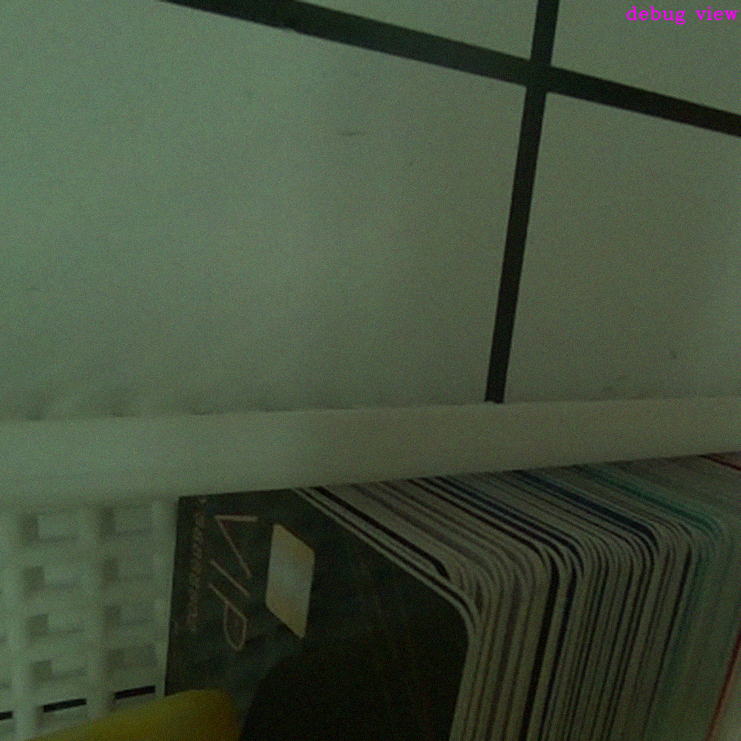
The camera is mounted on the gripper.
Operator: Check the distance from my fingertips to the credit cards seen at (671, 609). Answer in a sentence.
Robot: From the end effector fingertips to the credit cards seen at (671, 609) it is 2.6 centimetres.
